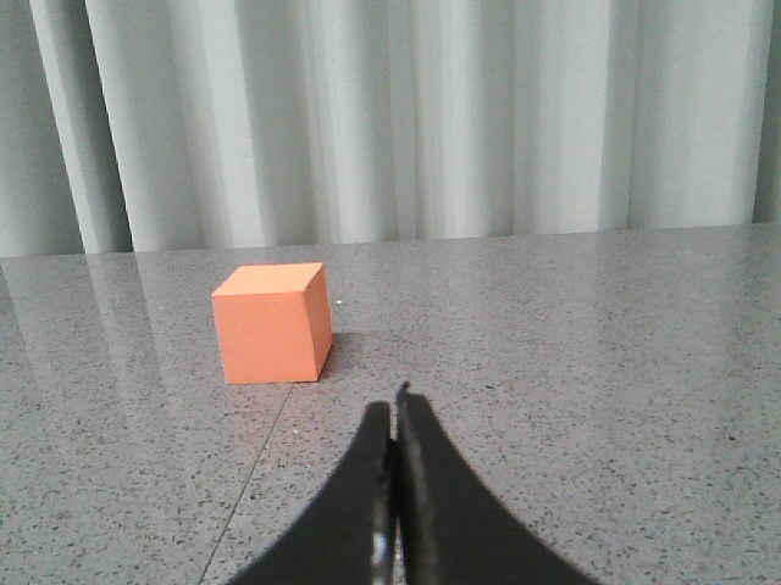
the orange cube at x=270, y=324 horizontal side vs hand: left
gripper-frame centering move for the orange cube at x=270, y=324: 0.078 metres left, 0.089 metres down
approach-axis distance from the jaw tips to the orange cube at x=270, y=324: 0.245 metres
